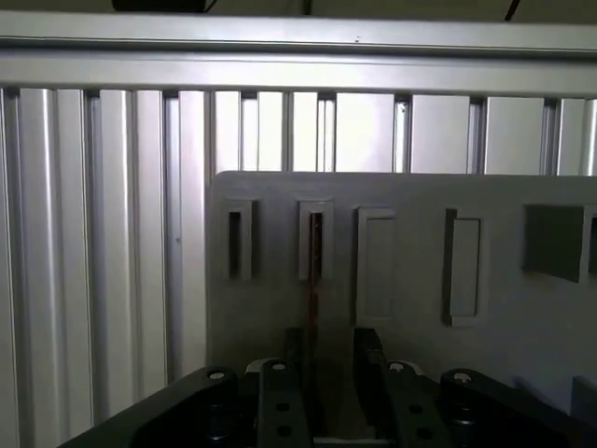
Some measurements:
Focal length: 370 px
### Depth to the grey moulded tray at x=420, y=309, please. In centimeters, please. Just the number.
18.7

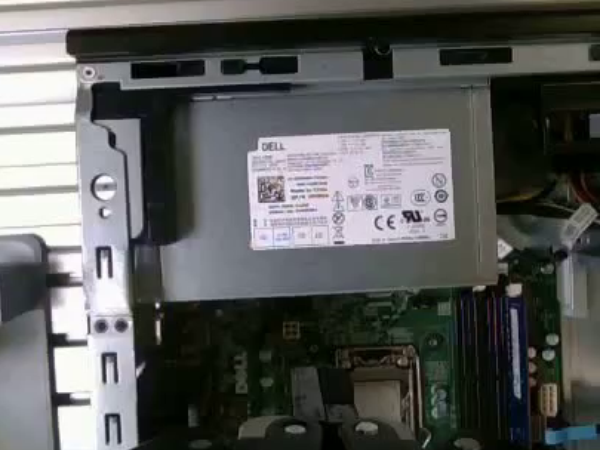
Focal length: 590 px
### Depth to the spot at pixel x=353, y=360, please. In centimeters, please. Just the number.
37.0

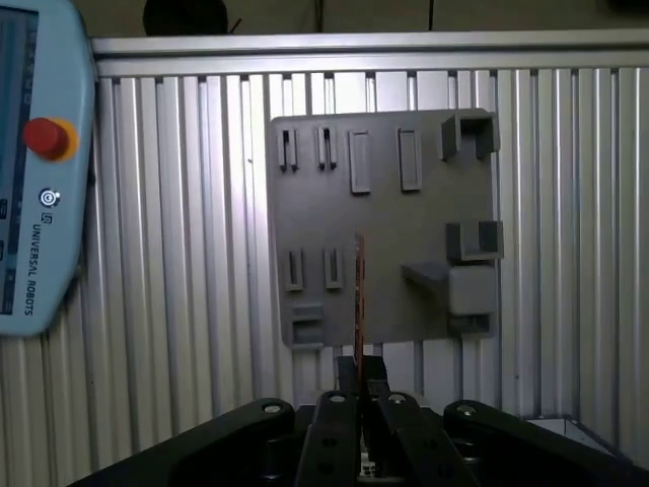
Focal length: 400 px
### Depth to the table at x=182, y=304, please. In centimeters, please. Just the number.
37.8

